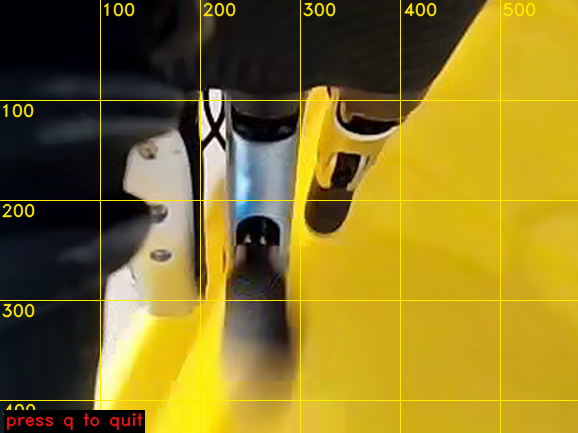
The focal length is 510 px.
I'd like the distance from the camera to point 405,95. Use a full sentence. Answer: Seen from the camera, point 405,95 lies at a depth of 9.6 cm.
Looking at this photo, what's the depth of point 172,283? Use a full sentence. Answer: The camera is separated from point 172,283 by 13.4 cm.
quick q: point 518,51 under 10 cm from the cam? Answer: No
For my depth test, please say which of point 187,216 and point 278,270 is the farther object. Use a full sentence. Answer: Of point 187,216 and point 278,270, the one with the larger depth is point 278,270.
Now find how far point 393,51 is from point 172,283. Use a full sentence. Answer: Going straight from point 172,283 to point 393,51 covers 8.5 cm.
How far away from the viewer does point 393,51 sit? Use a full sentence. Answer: Point 393,51 has a depth from the camera of 7.4 cm.
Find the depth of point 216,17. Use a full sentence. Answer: The scene depth at point 216,17 is 6.4 cm.
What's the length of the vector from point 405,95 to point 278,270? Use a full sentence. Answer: Measured point to point, point 405,95 and point 278,270 are 7.0 cm apart.
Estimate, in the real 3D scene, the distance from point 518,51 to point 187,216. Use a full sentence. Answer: The distance separating point 518,51 and point 187,216 is roughly 22.8 cm.
